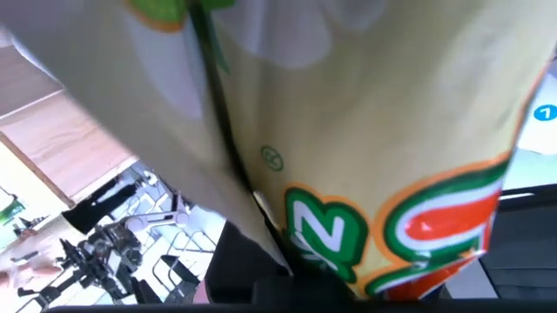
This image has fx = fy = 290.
estimated depth of the point at 29,75 - 70.8 cm
the point at 84,185 depth from viewpoint - 77.8 cm
estimated depth of the point at 174,264 - 286.0 cm
